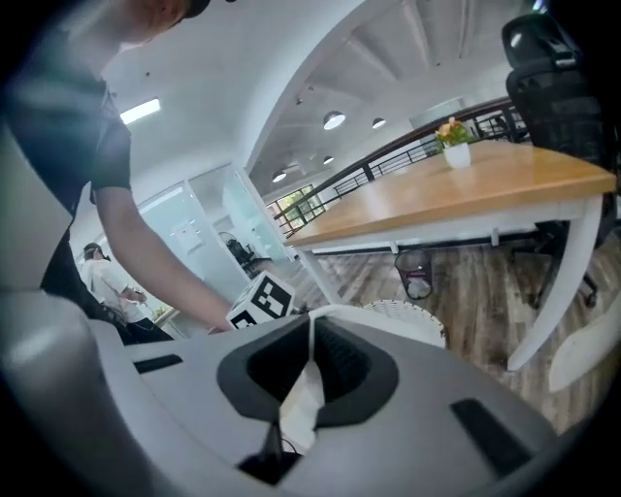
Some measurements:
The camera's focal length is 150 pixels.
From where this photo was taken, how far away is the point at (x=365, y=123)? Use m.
4.311 m
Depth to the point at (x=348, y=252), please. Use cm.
192.6 cm
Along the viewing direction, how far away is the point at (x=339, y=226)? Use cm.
44.8 cm
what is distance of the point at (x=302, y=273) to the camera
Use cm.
223.0 cm
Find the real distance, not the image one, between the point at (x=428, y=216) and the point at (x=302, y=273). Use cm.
208.3 cm
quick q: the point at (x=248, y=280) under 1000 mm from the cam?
nope
